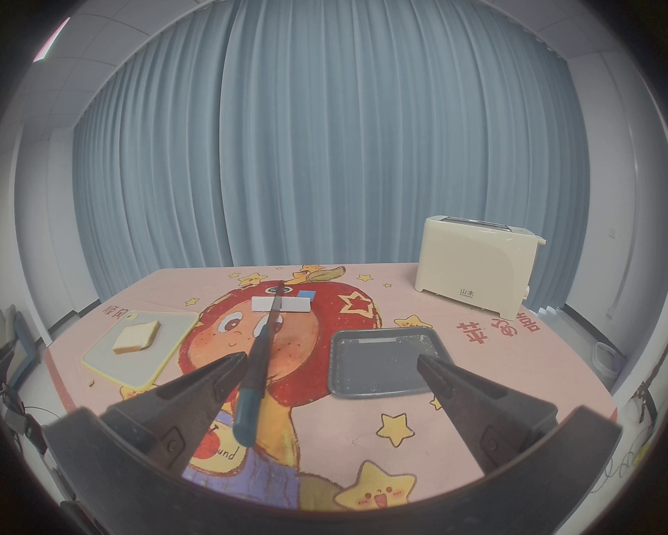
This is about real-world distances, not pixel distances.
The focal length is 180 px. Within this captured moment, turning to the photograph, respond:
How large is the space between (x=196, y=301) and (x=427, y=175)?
114.8 cm

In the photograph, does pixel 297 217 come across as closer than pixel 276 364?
No

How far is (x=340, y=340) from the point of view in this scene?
24.8 cm

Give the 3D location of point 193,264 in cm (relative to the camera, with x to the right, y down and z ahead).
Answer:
(-103.6, -2.1, 113.3)

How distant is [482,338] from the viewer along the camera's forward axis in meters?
0.226

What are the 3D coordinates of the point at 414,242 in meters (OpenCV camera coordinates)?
(0.482, -0.147, 1.010)

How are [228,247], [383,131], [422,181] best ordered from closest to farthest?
[383,131] < [422,181] < [228,247]

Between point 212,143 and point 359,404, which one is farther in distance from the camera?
point 212,143

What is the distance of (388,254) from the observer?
3.396ft

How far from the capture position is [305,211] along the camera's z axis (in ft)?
3.211

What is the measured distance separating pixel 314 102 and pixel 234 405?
1.198 m

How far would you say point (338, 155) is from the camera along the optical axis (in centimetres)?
85.8

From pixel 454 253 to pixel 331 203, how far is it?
2.494 ft

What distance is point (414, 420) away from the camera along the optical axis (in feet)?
0.458

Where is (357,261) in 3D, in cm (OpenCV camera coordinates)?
(14.3, -3.5, 105.3)

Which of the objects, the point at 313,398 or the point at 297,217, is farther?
the point at 297,217

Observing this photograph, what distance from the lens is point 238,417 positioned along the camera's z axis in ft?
0.355

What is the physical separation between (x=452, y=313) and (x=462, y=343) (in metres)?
0.078

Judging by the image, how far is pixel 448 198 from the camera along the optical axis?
88.9 cm

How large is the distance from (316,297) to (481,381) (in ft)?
1.117

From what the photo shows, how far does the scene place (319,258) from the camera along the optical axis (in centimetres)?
107.1

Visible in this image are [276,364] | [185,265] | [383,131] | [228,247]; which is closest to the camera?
[276,364]

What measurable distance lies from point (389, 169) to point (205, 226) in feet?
3.804
